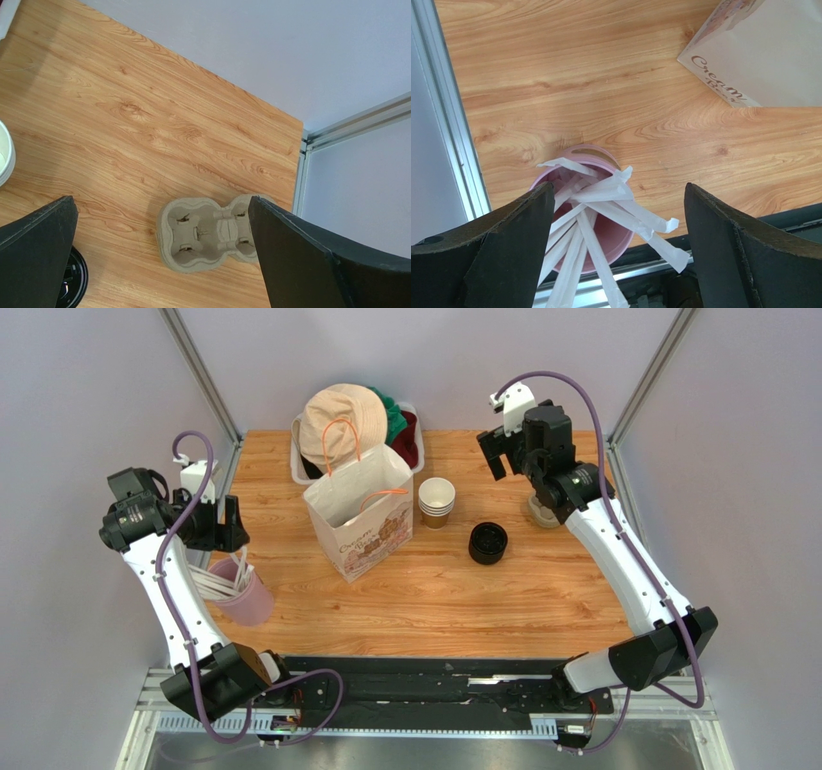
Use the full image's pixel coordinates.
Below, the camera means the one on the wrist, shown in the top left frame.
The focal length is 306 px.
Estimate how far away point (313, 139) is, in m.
0.684
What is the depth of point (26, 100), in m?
0.457
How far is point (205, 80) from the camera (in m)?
0.592
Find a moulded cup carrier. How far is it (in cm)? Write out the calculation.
Location: (207, 234)
Edges: (214, 201), (218, 266)
Apparent size = sqrt((218 - 214)**2 + (266 - 201)**2) = 65 px
True size ~ 9.5 cm
Depth = focal length * true size / apparent size = 306 * 9.5 / 65 = 44.7 cm
